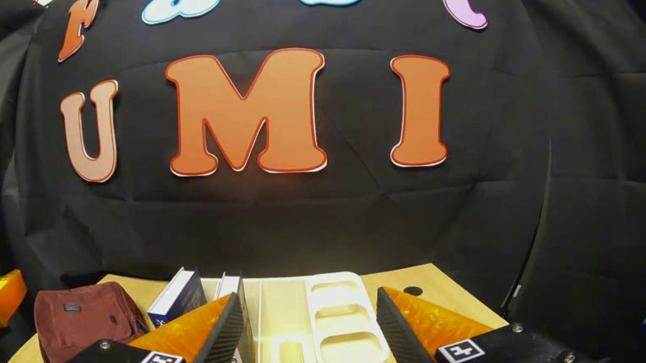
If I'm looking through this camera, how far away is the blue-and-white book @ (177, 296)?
303 mm

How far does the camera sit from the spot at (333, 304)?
411 mm

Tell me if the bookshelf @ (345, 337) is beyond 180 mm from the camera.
Yes

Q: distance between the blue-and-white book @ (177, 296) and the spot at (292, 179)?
375 mm

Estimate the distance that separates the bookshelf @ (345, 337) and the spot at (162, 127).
610 mm

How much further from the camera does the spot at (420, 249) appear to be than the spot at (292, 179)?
138 mm

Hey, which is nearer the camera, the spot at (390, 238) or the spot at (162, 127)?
The spot at (162, 127)

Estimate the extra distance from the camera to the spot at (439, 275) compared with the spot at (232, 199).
116 mm

